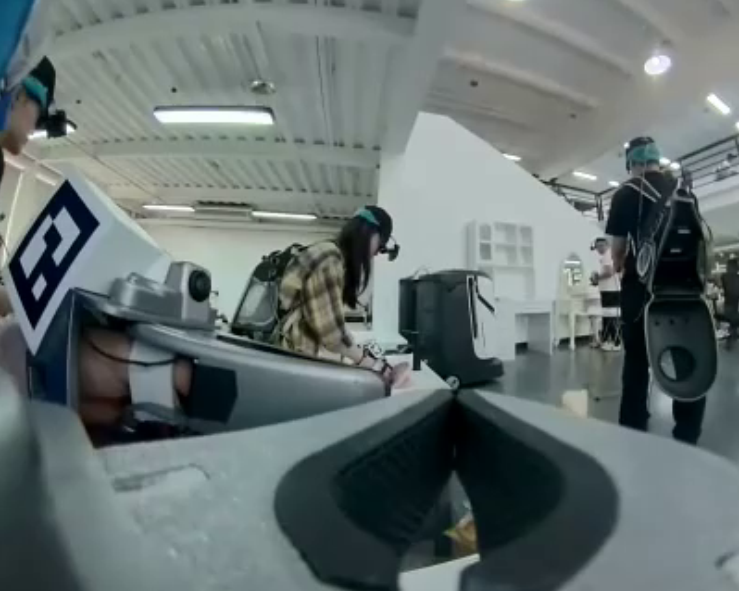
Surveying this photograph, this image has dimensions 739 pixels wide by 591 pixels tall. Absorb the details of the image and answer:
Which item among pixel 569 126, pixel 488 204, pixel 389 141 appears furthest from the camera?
pixel 569 126

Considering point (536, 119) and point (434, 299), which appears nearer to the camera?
point (434, 299)

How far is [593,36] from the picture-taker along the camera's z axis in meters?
2.961

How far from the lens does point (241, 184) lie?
14.710 ft

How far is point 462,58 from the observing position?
4.667 metres

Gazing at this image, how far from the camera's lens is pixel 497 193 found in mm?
3699

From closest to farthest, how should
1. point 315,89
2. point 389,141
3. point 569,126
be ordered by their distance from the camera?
point 315,89
point 389,141
point 569,126

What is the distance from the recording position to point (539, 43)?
3.698 meters

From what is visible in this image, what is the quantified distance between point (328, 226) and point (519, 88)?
586.2cm

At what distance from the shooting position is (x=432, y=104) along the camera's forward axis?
623.2 cm

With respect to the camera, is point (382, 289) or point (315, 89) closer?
point (315, 89)

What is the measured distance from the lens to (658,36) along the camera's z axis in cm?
207.4

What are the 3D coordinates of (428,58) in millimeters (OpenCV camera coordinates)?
(286, -1528, 1399)

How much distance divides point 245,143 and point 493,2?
199.53 inches

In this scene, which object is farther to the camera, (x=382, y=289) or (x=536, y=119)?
(x=536, y=119)

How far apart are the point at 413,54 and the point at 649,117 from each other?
22.663ft

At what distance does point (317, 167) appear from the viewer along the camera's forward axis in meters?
3.824

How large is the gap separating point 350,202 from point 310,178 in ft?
2.845

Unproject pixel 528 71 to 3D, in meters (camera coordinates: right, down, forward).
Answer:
(3.476, -5.373, 4.560)

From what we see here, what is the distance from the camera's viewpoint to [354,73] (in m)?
1.916

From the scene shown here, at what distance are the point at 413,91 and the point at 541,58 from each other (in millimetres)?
5573

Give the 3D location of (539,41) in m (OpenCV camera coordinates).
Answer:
(3.255, -5.428, 3.659)

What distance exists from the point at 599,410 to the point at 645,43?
733.7 centimetres
